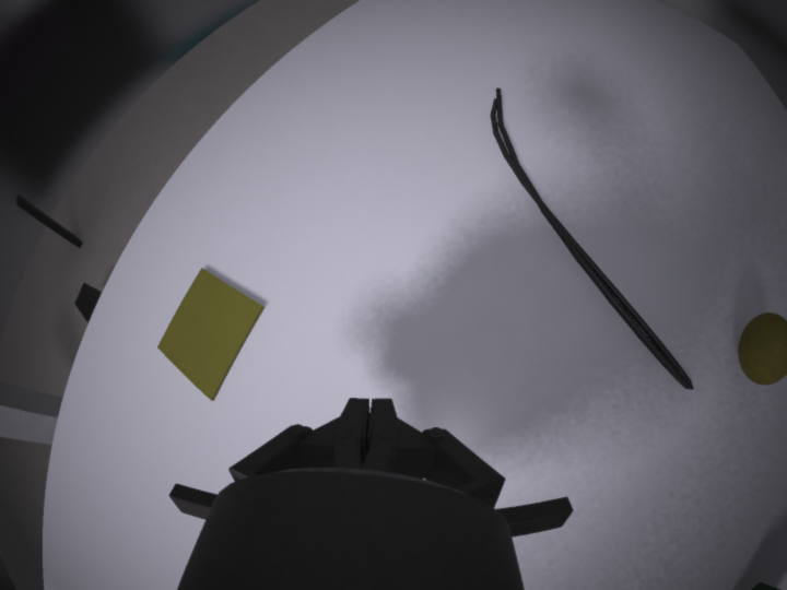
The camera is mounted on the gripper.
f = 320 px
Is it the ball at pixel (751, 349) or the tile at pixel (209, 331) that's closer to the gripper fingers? The tile.
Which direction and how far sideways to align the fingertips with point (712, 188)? Estimate: 9.6 inches to the right.
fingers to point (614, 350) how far Around 4.6 inches, I'd say.
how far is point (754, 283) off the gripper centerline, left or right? Around 9.8 inches to the right.
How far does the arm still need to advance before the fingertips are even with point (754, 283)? Roughly 1.0 inches ahead of the tips.
